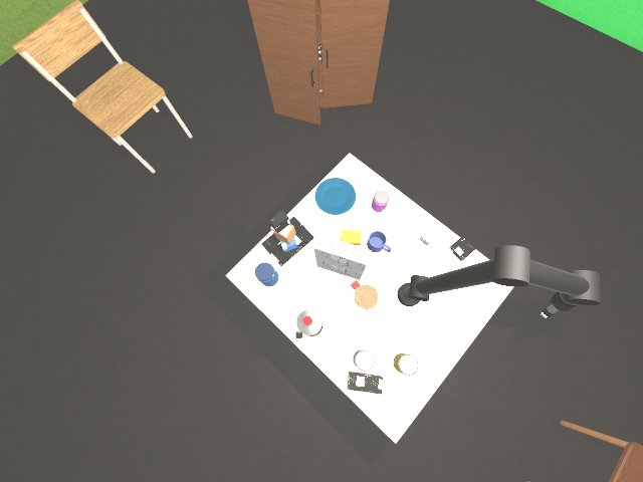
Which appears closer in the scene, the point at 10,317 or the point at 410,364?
the point at 410,364

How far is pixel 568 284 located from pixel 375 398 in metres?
0.796

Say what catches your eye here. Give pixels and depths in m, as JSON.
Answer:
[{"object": "can", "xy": [405, 364], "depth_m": 1.202}, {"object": "box", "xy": [461, 248], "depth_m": 1.413}, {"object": "sponge", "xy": [351, 237], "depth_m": 1.434}]

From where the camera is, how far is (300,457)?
1.803 m

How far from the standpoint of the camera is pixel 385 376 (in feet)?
4.243

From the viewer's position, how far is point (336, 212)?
149.5cm

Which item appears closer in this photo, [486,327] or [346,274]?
[346,274]

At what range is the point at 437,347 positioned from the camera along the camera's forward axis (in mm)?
1320

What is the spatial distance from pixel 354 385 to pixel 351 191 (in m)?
0.837

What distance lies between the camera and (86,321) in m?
2.060

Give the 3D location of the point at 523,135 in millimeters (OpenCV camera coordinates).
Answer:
(1494, -782, 2383)

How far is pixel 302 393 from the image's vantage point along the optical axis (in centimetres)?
190.1

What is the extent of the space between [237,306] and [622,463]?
2009 mm

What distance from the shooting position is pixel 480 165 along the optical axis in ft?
7.606

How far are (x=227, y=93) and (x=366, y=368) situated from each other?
232.4cm

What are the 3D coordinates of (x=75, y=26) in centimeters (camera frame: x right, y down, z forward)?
(-136.1, -118.8, 178.9)

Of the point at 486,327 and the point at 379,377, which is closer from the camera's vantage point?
the point at 379,377

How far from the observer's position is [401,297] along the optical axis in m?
1.350
